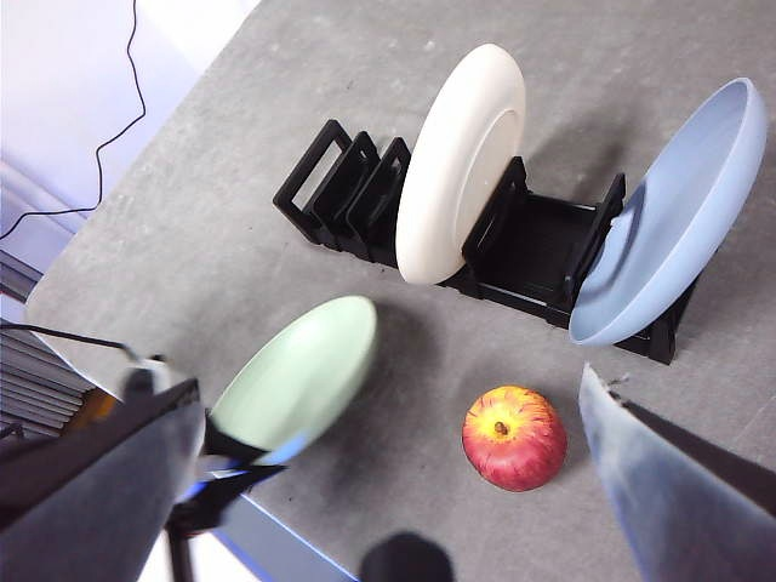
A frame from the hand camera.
The fingertips would draw level with the apple after a forward move of 19.7 cm.
The side offset from the fingertips to the black plate rack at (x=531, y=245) works out to 12.7 cm to the right.
The sideways and vertical offset from the gripper's axis to the apple is 8.0 cm to the right and 15.9 cm down.
Along the gripper's pointing direction, the black plate rack lies ahead of the fingertips by 38.0 cm.
